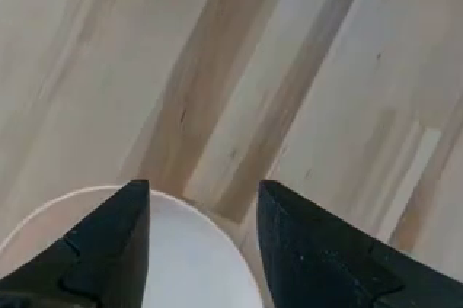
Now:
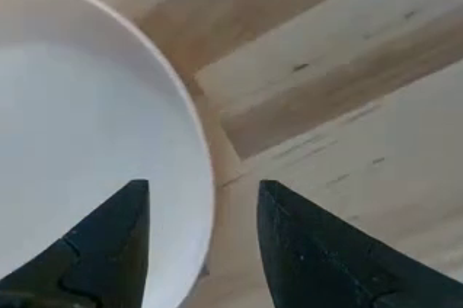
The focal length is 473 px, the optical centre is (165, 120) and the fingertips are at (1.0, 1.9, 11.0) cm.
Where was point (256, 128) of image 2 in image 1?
[235, 201]
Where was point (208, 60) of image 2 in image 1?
[185, 180]
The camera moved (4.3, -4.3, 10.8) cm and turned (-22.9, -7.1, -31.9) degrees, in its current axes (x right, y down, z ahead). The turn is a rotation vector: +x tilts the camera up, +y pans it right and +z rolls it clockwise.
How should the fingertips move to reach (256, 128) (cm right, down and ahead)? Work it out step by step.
In image 1: (235, 201)
Lens distortion: small
Without the rotation = (235, 201) rotated by (22.9, 7.1, 31.9) degrees = (291, 61)
Parallax in y = 61 - 128 = -67 px
Pixels from centre = 61 - 120 = -59 px
Depth = (focal length × move down - pixels from centre × move ahead) / parallax = (473 × (-4.3) - (-59) × 10.8) / (-67) = (-2033.9 - (-637.2)) / (-67) = -1396.7 / (-67) = 20.8 cm
Right of the camera = (x - centre x) × depth / focal length = (256 - 165) × 20.8 / 473 = 4.0 cm
Down from the camera = (y - centre y) × depth / focal length = (128 - 120) × 20.8 / 473 = 0.4 cm
From the fingertips = (right, down, depth) - fingertips = (4.0, 0.4, 20.8) - (1.0, 1.9, 11.0) = (3.0, -1.5, 9.8) cm
Would the fingertips close on that exact spot? no
